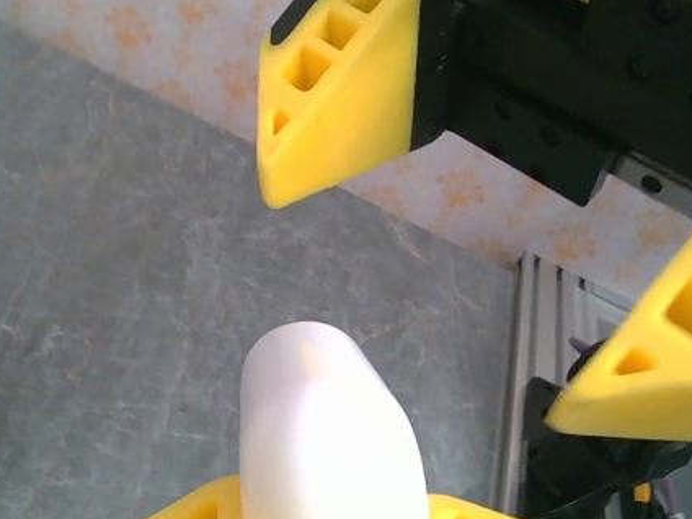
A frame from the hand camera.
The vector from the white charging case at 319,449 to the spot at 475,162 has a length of sixty-eight centimetres.
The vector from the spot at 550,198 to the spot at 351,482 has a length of seventy centimetres.
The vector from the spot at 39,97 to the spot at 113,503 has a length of forty-four centimetres.
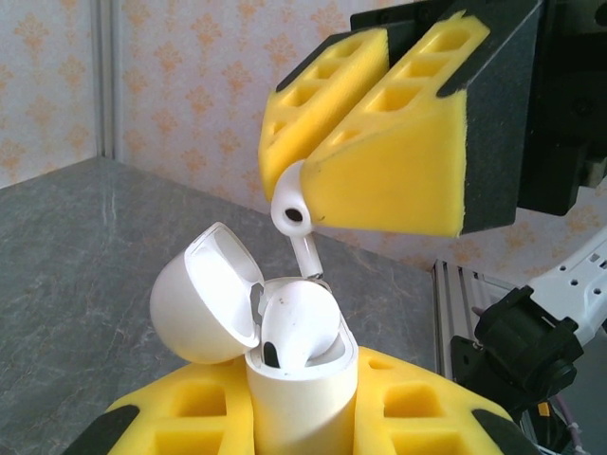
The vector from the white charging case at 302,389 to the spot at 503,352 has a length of thirty-seven centimetres.
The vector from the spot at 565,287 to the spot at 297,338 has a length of thirty-eight centimetres.
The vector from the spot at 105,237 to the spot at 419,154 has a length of fifty-six centimetres.
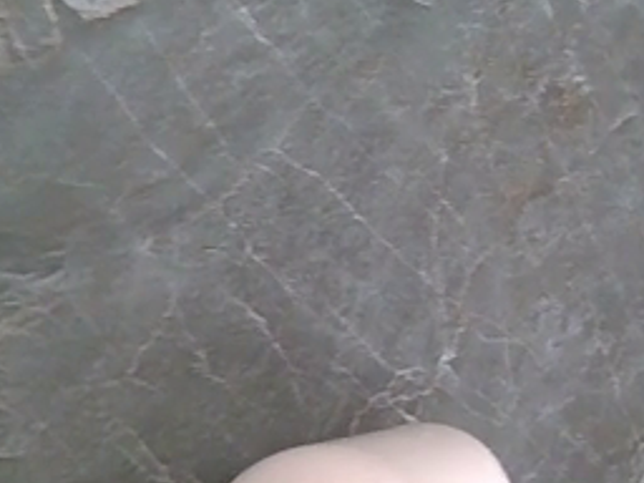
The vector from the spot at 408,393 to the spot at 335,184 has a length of three centimetres.
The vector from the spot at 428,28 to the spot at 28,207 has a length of eight centimetres.
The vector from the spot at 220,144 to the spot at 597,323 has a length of eight centimetres.
